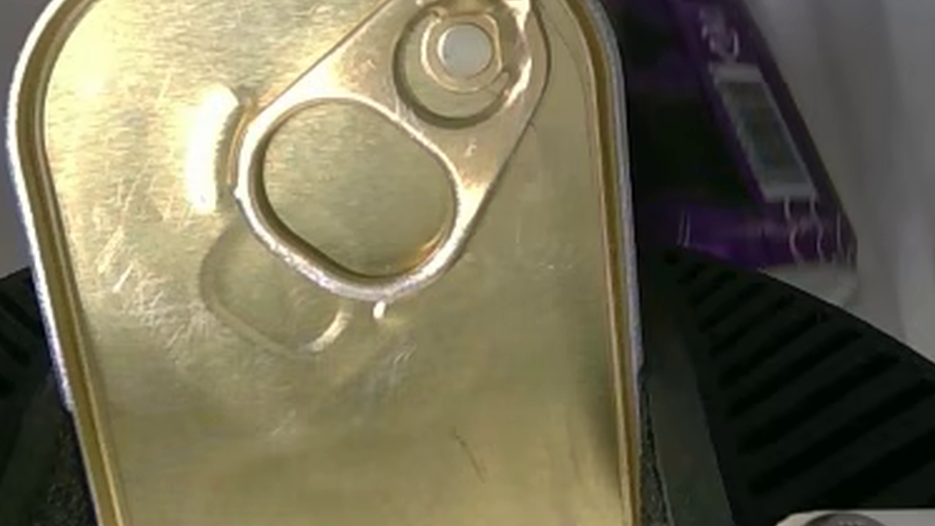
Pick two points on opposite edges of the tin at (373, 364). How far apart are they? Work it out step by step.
Actual size ≈ 5.2 cm
Edges: (68, 391), (633, 342)
Size in pixels = sqrt((633 - 68)^2 + (391 - 342)^2) = 567 px
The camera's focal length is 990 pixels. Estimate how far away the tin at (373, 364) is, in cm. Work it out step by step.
Depth = focal length * actual size / size in pixels = 990 * 5.2 / 567 = 9.1 cm
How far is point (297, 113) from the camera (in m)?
0.088
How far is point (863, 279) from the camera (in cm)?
23.5
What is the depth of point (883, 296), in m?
0.233
